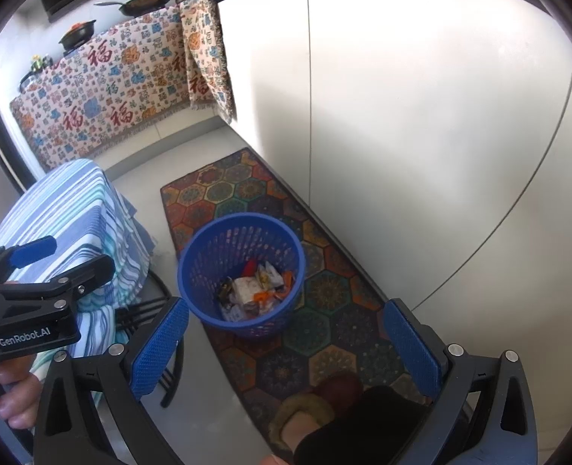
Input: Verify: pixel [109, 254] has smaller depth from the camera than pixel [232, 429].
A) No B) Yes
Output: B
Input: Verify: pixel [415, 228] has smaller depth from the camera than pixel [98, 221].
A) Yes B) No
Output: B
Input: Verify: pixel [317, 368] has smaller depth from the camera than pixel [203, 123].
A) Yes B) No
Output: A
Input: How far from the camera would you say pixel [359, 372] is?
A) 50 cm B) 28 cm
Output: A
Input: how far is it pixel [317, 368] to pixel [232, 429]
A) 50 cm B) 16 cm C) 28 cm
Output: C
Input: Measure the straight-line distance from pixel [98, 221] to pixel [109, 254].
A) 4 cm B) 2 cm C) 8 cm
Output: C
